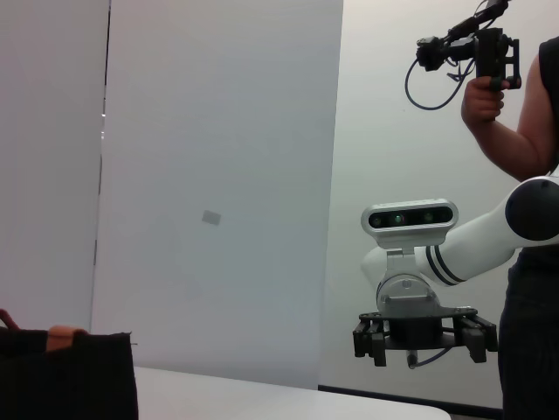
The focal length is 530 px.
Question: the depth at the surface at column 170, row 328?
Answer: 92.3 centimetres.

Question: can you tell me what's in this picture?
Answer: a white robot arm with a camera and a black gripper is in front of pale panels, with someone in dark clothes on the right holding up a black device with a cable.

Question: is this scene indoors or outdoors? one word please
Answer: indoors

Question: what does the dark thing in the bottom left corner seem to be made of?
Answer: it looks like it's made of black fabric.

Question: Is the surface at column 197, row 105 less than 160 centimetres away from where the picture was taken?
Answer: Yes.

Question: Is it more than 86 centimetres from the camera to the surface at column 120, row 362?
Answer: No.

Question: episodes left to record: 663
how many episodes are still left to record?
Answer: there are 663 episodes left to record.

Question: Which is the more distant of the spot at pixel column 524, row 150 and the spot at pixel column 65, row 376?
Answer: The spot at pixel column 524, row 150.

